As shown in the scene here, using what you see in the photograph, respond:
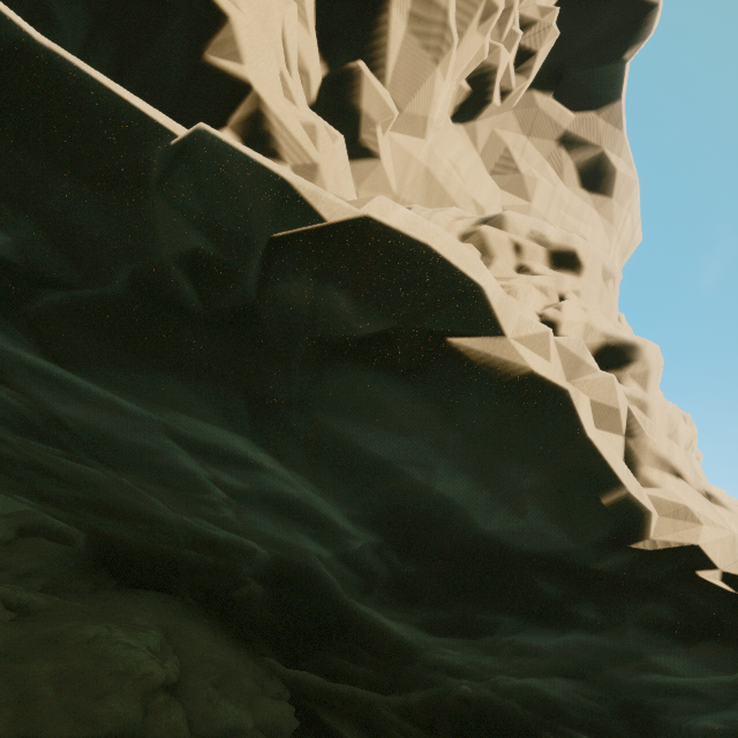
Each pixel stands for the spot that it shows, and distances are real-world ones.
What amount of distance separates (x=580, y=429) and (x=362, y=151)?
13023 millimetres

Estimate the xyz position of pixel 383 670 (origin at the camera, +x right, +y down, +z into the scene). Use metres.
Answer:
(0.32, 6.74, 8.24)

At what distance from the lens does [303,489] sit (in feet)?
17.2

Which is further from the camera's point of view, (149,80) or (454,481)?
(149,80)

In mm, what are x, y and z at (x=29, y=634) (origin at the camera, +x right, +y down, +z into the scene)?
(-5281, 4133, 5738)

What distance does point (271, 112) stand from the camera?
8.10 m

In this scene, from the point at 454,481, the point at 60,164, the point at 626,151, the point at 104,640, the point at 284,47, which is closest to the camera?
the point at 60,164

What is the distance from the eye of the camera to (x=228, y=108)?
25.8 feet

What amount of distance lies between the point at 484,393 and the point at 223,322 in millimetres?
2362

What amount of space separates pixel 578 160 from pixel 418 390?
22439mm

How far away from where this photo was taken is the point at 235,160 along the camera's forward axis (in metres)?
2.50

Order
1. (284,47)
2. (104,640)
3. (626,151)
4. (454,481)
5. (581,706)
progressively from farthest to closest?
(626,151)
(284,47)
(581,706)
(104,640)
(454,481)

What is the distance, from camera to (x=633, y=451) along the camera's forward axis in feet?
17.9

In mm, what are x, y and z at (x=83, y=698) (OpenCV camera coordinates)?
(-3734, 4308, 4828)

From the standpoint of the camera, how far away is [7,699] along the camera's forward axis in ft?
14.6

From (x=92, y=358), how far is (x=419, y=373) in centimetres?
285

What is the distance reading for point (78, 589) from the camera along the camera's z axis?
8.82 metres

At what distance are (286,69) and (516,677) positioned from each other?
595 inches

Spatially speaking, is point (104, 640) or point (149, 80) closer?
point (104, 640)

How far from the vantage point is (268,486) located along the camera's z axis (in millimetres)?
5312

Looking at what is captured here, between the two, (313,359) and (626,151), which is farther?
(626,151)

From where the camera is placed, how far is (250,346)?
3.13 metres

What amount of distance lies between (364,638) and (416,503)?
5029mm
